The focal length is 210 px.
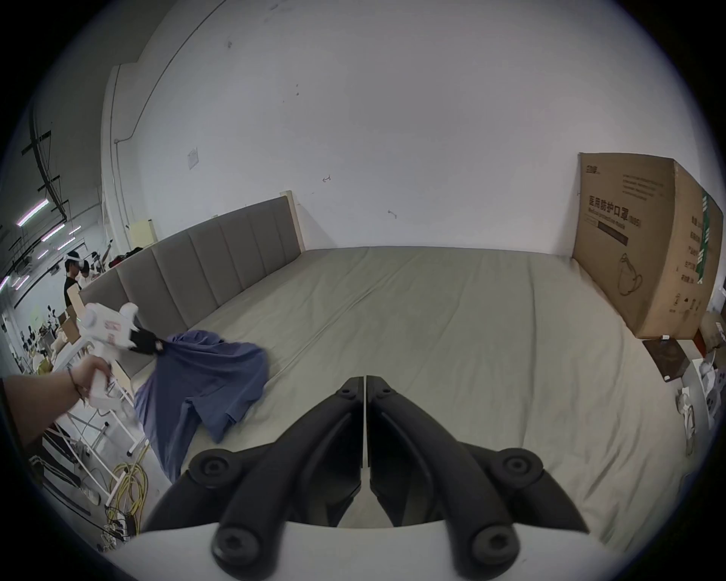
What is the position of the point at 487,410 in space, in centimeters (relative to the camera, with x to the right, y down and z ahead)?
(20.6, 19.8, 28.1)

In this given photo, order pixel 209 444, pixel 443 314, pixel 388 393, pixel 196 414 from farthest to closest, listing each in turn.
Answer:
pixel 443 314 → pixel 196 414 → pixel 209 444 → pixel 388 393

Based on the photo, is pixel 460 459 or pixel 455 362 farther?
pixel 455 362

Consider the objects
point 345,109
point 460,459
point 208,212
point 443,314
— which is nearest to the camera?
point 460,459

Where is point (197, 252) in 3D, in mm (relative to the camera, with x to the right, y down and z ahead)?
(-656, -151, 682)

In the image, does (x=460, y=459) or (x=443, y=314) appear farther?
(x=443, y=314)

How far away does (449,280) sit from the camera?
0.677 m

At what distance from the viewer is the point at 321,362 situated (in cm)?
44.9

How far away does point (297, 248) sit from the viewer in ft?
4.091

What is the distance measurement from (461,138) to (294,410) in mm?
1094

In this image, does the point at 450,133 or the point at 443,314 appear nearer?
the point at 443,314

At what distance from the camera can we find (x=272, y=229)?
104.3 cm

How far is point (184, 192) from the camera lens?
160.2cm

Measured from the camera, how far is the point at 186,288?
64.6 cm

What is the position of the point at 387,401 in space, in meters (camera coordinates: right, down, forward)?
(0.010, 0.046, 0.082)

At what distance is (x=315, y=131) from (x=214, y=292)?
93.6 centimetres

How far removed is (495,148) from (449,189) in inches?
11.56

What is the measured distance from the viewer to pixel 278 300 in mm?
743

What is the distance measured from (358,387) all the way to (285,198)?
49.29 inches

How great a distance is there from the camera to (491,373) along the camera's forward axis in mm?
343

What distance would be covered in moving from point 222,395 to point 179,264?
56.3 cm

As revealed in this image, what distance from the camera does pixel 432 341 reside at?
45.2 cm

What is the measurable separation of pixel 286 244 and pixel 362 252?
1.491 feet
